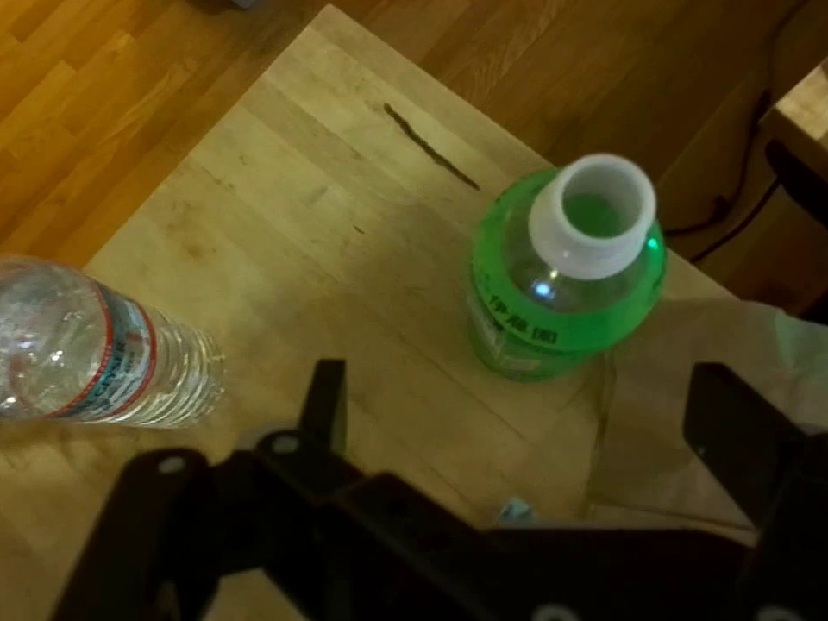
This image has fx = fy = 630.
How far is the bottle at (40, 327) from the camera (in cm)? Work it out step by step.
Physical span ≈ 5.7 cm
Edges: (35, 417), (44, 261)
Span in the image = √((44 - 35)² + (417 - 261)²) = 156 px
Distance = focal length · physical span / span in the image = 630 · 5.7 / 156 = 23.0 cm
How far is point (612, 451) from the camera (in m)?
0.340
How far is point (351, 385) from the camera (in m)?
0.364
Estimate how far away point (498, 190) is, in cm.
37.6
